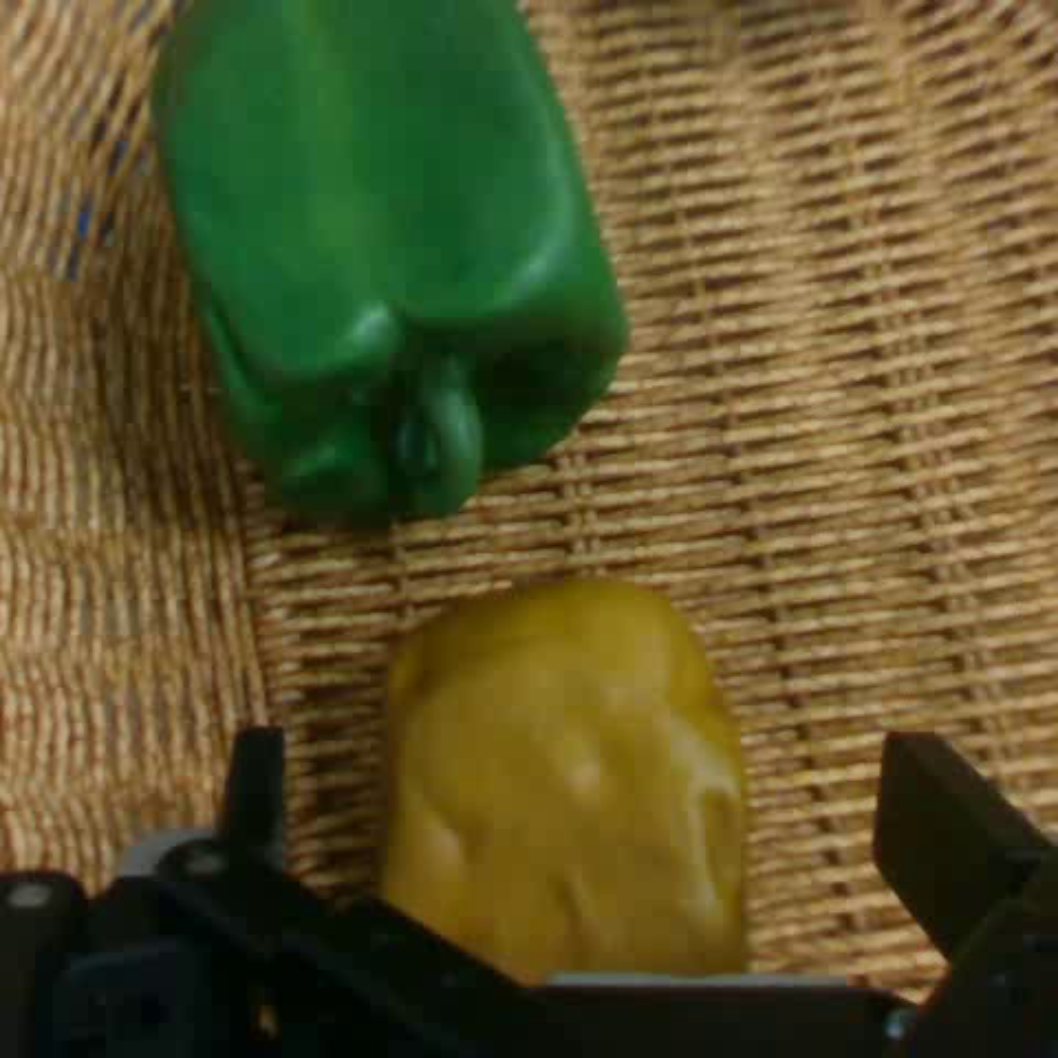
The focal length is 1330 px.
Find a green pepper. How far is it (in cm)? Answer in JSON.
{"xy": [389, 241], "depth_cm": 18.8}
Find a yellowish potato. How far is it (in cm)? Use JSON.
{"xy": [569, 770], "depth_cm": 18.5}
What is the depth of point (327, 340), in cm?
18.7
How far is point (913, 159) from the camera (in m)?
0.25
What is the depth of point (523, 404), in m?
0.22
